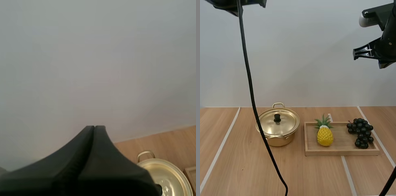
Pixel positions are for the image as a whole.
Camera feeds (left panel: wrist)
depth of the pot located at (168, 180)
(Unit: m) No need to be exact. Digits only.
0.41

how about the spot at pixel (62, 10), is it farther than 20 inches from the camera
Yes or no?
no

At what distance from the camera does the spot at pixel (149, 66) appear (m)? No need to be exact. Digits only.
0.36

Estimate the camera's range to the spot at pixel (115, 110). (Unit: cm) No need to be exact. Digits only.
47

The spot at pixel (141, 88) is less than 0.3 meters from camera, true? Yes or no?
no

